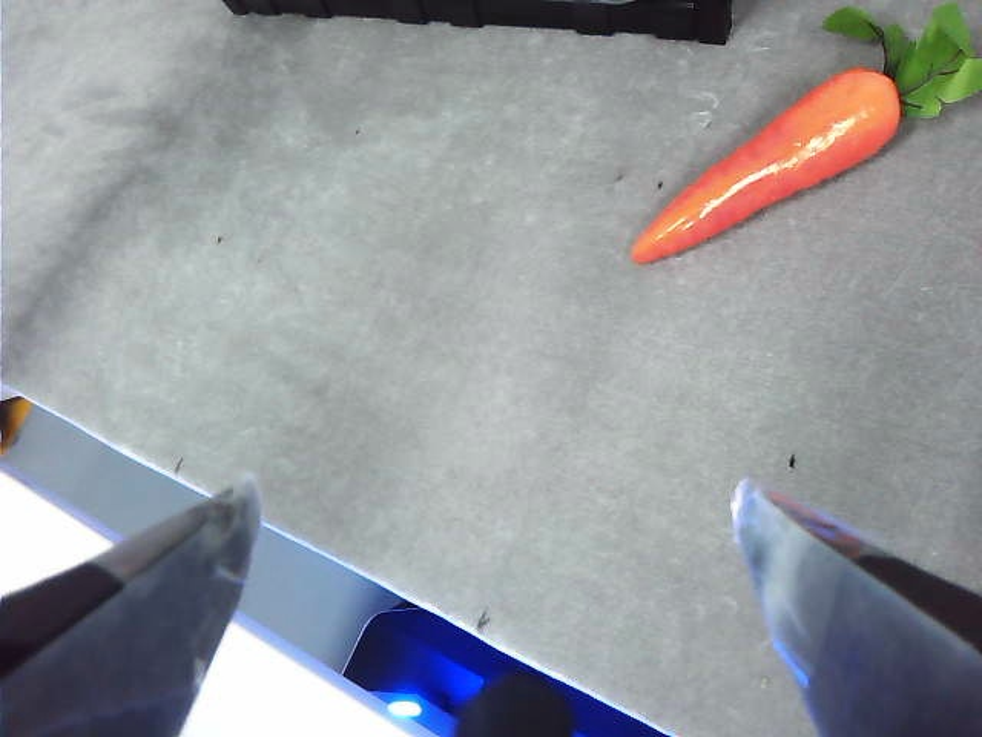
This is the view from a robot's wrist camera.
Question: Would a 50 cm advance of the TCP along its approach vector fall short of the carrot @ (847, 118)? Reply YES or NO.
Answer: NO

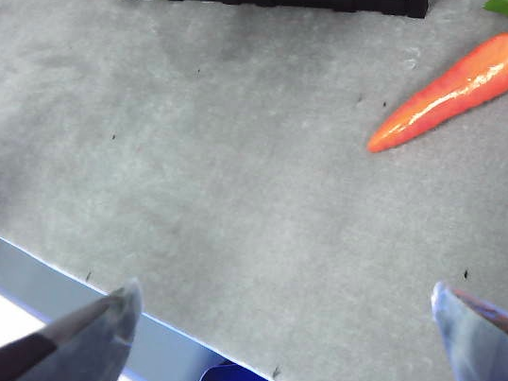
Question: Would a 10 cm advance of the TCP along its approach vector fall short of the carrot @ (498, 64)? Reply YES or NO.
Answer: YES

